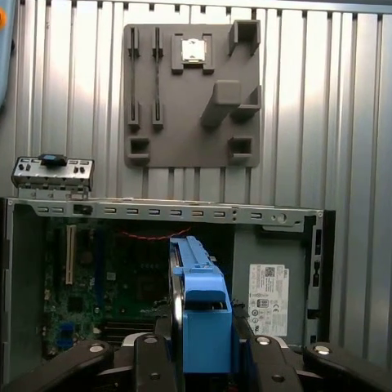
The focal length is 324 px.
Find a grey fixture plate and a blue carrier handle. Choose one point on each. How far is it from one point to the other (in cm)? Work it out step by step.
Grey fixture plate: at (189, 89), depth: about 49.2 cm
Blue carrier handle: at (202, 314), depth: about 13.4 cm
Difference in the image plane: about 21.7 cm
Depth difference = 49.2 - 13.4 = 35.8 cm
Distance = sqrt(difference in the image plane^2 + depth difference^2) = sqrt(21.7^2 + 35.8^2) = 41.9 cm
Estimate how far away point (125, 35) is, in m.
0.488
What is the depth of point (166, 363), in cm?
9.5
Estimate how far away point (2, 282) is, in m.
0.327
